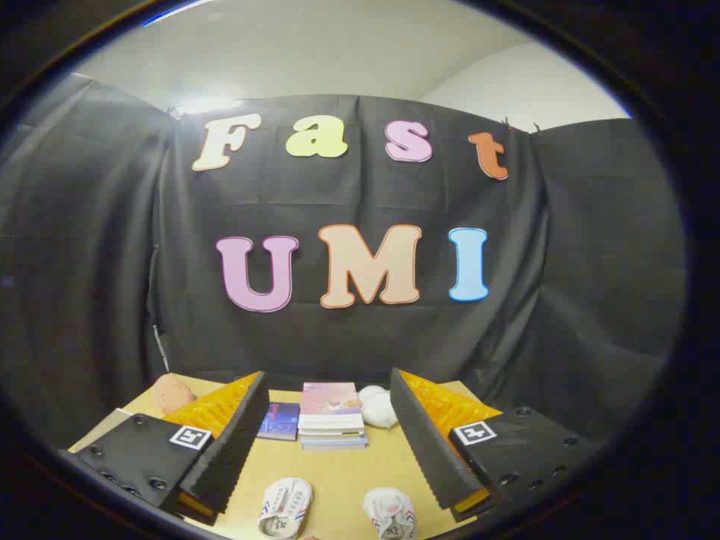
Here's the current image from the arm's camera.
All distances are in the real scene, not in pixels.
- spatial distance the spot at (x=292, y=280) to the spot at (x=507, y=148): 49 in
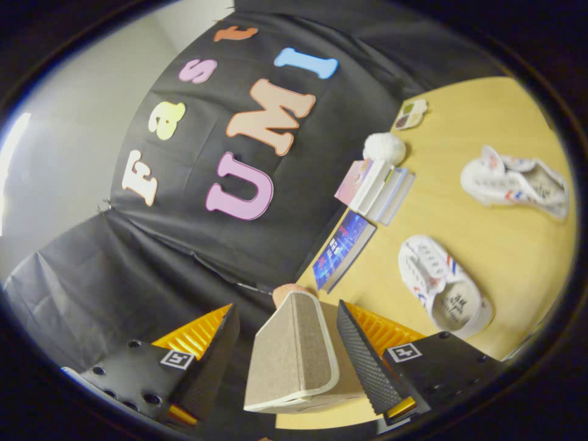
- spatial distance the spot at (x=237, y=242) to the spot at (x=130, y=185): 32 in
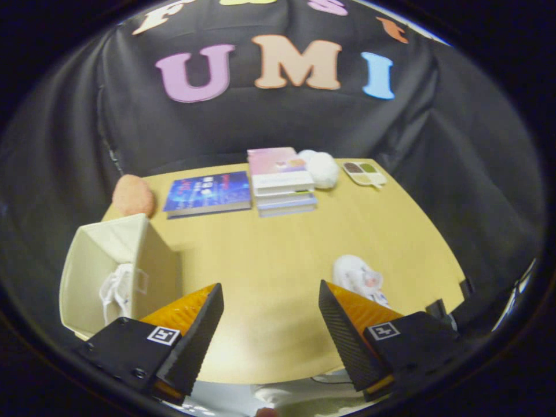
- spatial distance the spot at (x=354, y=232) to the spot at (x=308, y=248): 6 in
